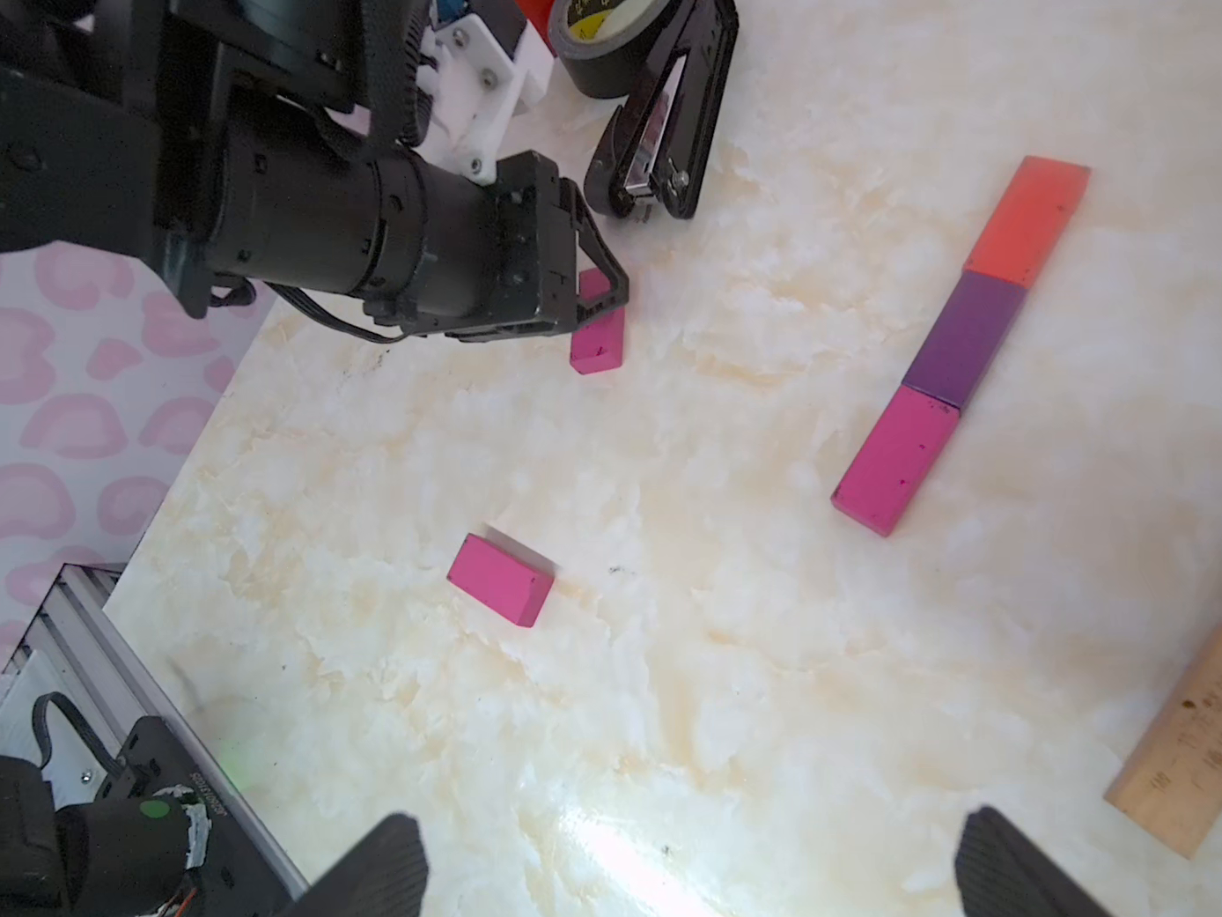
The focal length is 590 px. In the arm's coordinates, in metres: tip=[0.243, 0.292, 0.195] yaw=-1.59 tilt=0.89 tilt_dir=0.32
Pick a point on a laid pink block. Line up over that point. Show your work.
Laid pink block: at (882, 479)
Going straight down, the gripper lands at: (844, 788)
Error right in the picture ≈ 0.031 m
Error up in the picture ≈ 0.121 m
Picture right, in the arm's axes = (cos(yaw), sin(yaw)) = (cos(-1.59), sin(-1.59)) = (-0.019, -1.000)
Picture up, in the arm's axes = (-sin(yaw), cos(yaw)) = (1.000, -0.019)
Move = error right × picture right + error up × picture up = 0.031 × (-0.019, -1.000) + 0.121 × (1.000, -0.019) = (0.120, -0.033) m
Target = tip + move = (0.243, 0.292) + (0.120, -0.033) = (0.363, 0.259) m
Distance to move = √(0.120² + (-0.033)²) = 0.124 m
Lined up already (within 0.02 m)? 0.124 ≥ 0.02, so no
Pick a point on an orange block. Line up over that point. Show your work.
Orange block: at (1047, 189)
Going straight down, the gripper lands at: (844, 788)
Error right in the picture ≈ 0.117 m
Error up in the picture ≈ 0.241 m
Picture right, in the arm's axes = (cos(yaw), sin(yaw)) = (cos(-1.59), sin(-1.59)) = (-0.019, -1.000)
Picture up, in the arm's axes = (-sin(yaw), cos(yaw)) = (1.000, -0.019)
Move = error right × picture right + error up × picture up = 0.117 × (-0.019, -1.000) + 0.241 × (1.000, -0.019) = (0.239, -0.122) m
Target = tip + move = (0.243, 0.292) + (0.239, -0.122) = (0.482, 0.170) m
Distance to move = √(0.239² + (-0.122)²) = 0.268 m
Lined up already (within 0.02 m)? 0.268 ≥ 0.02, so no
